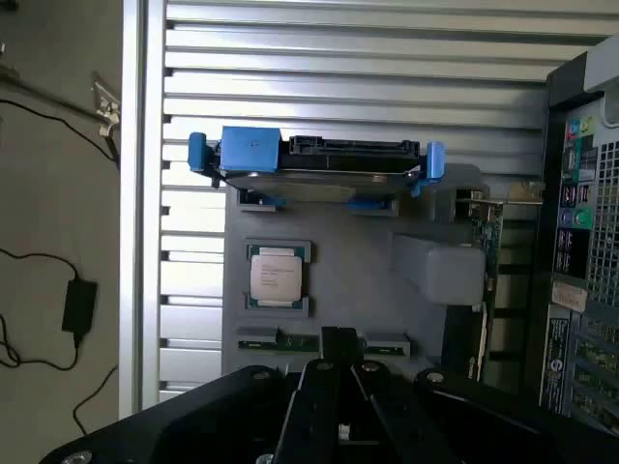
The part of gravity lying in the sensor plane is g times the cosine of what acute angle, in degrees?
approx. 88°
